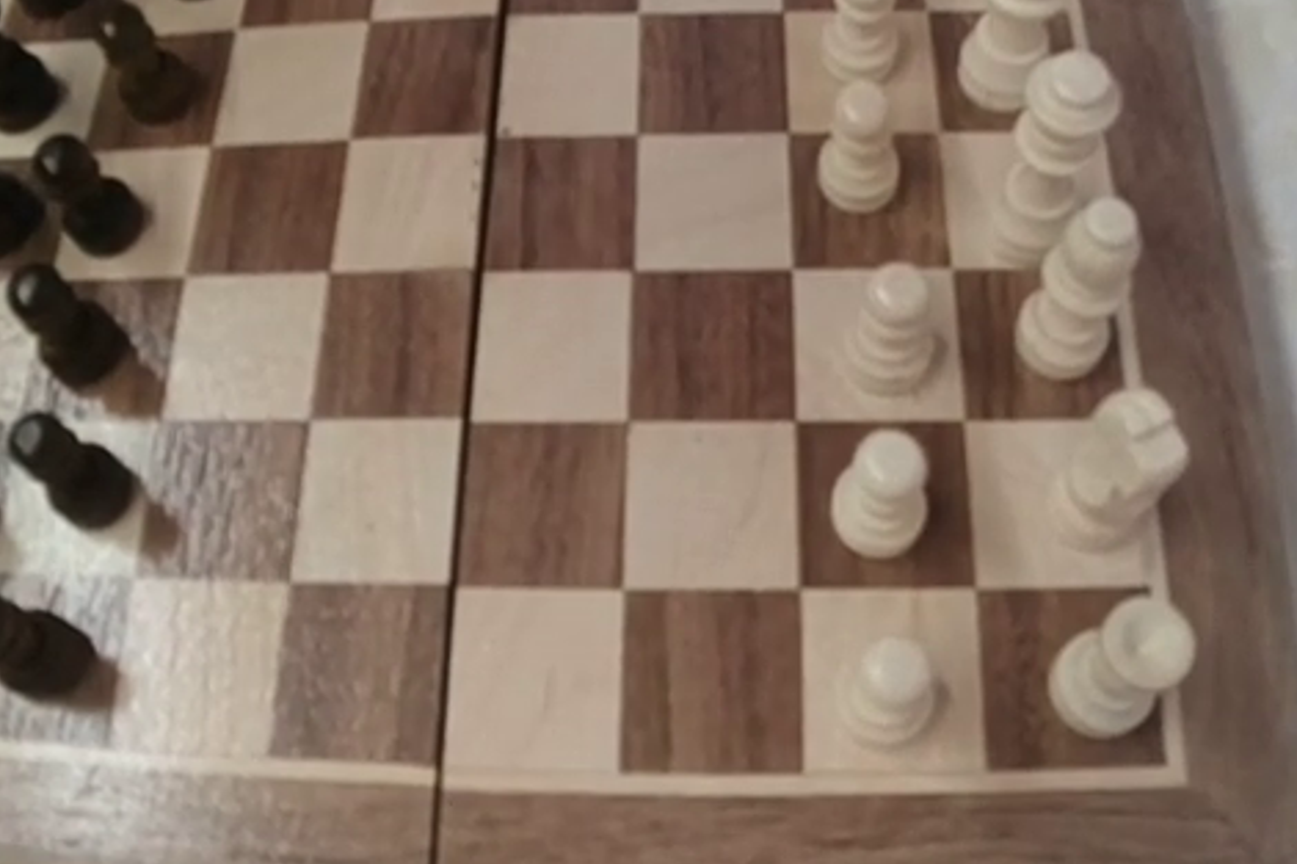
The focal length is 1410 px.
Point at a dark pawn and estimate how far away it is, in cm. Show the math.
Location: (73, 327)
Opposite edges: (38, 347), (87, 298)
Span in pixels = √((87 − 38)² + (347 − 298)²) = 69 px
True span ≈ 1.3 cm
Distance = focal length × true span ÷ span in pixels = 1410 × 1.3 ÷ 69 = 26.6 cm
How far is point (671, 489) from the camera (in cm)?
24.2
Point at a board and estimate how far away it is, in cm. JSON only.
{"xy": [478, 616], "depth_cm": 23.4}
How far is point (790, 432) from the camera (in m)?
0.245
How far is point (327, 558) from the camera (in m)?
0.241
